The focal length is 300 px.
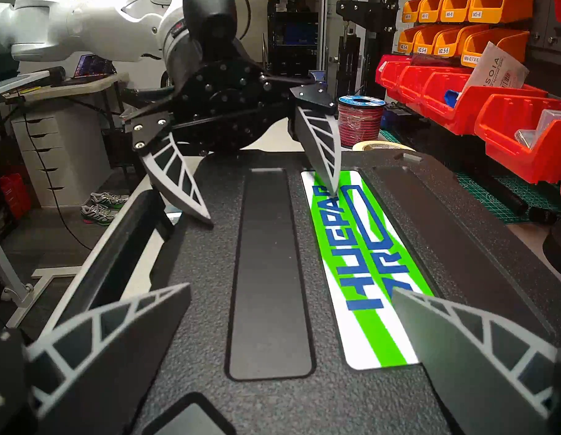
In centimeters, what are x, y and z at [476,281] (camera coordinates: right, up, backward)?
(8.2, -2.7, -11.7)

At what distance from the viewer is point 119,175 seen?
250.3 centimetres

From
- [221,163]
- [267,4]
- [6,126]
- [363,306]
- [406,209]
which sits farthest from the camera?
[267,4]

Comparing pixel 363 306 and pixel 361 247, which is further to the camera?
pixel 361 247

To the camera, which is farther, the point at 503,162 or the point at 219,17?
the point at 503,162

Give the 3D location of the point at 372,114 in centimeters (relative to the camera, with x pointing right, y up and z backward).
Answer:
(17.1, 19.3, -54.8)

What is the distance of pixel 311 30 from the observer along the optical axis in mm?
3979

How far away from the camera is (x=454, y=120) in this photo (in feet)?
1.274

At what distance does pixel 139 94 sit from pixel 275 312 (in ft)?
0.752

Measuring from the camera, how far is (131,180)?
7.851ft

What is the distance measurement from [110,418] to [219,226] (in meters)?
0.101

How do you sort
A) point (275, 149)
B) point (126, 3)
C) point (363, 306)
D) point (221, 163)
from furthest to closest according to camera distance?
point (275, 149) > point (126, 3) > point (221, 163) > point (363, 306)

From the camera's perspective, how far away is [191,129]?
8.54 inches

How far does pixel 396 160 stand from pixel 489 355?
0.592 feet

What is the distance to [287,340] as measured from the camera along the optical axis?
0.097 meters

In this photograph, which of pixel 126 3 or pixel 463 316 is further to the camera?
pixel 126 3

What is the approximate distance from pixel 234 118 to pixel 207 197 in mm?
77

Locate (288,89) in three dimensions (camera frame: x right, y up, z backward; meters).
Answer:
(0.005, 0.094, -0.217)

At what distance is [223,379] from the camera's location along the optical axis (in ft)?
0.282

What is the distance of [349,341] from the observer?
9.7 cm

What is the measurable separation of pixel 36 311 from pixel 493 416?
1789 mm

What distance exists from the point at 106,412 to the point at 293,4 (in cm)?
479.6

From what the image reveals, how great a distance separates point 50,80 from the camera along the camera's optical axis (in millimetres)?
1818
